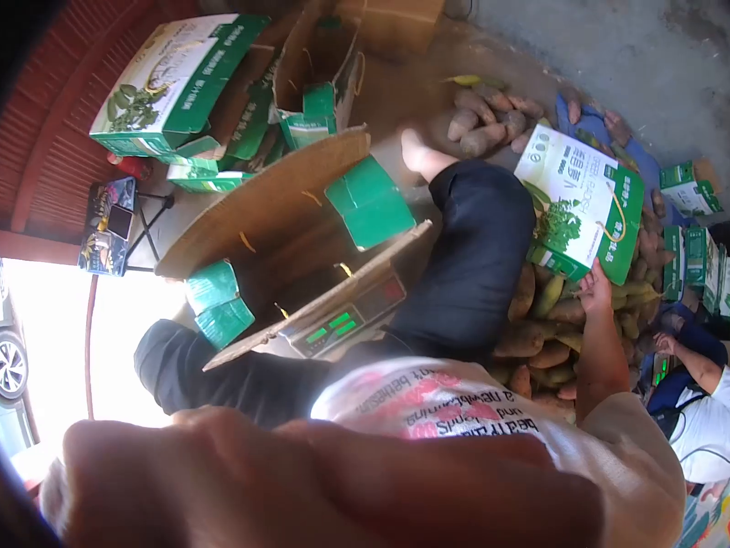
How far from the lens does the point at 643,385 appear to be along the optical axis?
73.3 centimetres

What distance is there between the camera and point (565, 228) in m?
0.492

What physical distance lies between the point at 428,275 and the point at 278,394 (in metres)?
0.324

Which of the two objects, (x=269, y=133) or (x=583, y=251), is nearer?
(x=583, y=251)

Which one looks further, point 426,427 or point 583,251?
point 583,251

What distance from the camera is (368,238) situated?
400mm

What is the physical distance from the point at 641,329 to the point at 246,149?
157.6cm

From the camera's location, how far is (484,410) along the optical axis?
209 millimetres

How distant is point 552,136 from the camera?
55.3 cm

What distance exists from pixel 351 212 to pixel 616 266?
56.3 centimetres

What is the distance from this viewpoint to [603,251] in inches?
17.49

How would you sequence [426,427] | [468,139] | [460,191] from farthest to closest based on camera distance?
[468,139] → [460,191] → [426,427]

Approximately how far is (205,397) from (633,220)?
0.911m

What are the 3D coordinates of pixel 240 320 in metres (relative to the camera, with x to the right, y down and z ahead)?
(-0.187, 0.067, 0.386)

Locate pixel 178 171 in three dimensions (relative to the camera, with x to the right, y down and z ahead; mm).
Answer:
(-527, -277, 616)

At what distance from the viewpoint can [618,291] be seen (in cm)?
61.2

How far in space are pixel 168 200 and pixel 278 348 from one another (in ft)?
1.938

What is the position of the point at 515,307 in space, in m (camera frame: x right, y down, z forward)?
(0.424, 0.096, 0.715)

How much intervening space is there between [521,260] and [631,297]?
0.707m

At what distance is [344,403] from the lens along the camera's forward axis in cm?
30.6

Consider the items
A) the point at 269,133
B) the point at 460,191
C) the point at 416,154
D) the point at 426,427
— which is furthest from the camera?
the point at 416,154

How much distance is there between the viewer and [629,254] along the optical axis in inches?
16.42
